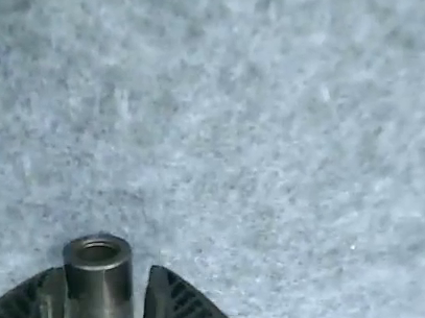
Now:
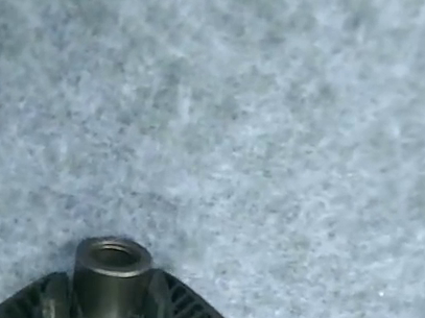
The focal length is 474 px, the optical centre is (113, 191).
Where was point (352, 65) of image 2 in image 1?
[272, 42]
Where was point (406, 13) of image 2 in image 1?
out of view
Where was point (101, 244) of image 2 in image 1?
[84, 243]
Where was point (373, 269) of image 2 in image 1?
[340, 225]
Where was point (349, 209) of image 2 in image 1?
[302, 173]
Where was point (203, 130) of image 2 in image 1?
[149, 126]
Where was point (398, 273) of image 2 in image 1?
[365, 225]
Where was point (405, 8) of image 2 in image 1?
out of view
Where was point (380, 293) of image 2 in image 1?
[352, 247]
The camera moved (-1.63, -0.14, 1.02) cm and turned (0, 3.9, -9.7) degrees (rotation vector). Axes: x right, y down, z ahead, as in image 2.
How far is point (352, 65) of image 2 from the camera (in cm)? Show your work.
Same point in image 1: (272, 42)
Lens distortion: small
With the camera's turn undone = (272, 42) rotated by (0, -3.9, 9.7) degrees = (259, 71)
Shift in x = 259 - 352 = -93 px
Pixels from centre = 259 - 113 = 146 px
Depth = (focal length * move right - pixels from centre * move ahead) / shift = (474 * (-1.63) - 146 * 1.02) / (-93) = (-772.62 - 148.92) / (-93) = -921.54 / (-93) = 9.9 cm
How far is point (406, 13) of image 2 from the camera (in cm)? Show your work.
Same point in image 1: out of view, so can't triangulate
Estimated depth ~ 9.6 cm
